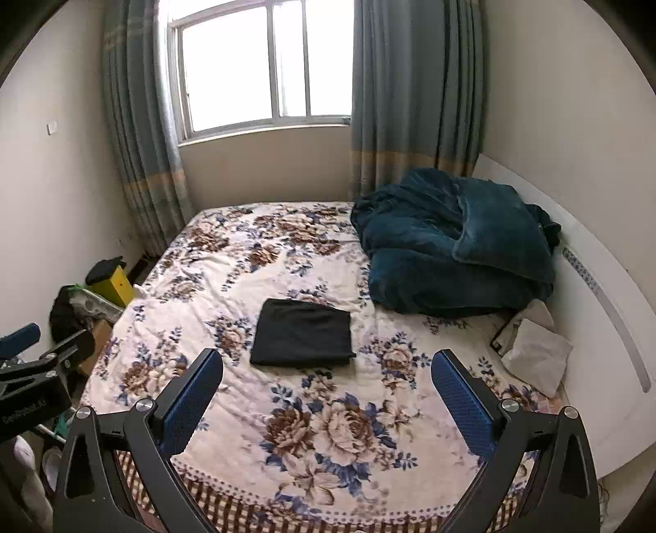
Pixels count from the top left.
How far is the small black garment at pixel column 297, row 333 from me, looking through this camera?
The depth is 75.5 cm.
The small black garment at pixel column 297, row 333 width?
Maybe 29.1 cm.
Please report the distance between the lens and the dark garment at pixel column 452, row 247.
I'd estimate 71.4 cm.
